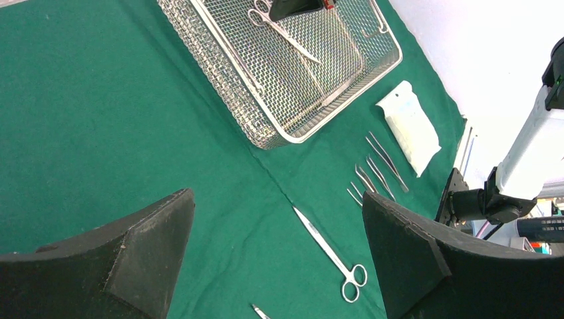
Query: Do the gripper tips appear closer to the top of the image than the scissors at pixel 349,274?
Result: yes
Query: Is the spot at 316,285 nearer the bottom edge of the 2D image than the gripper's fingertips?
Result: yes
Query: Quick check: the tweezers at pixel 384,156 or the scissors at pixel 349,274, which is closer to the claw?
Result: the scissors
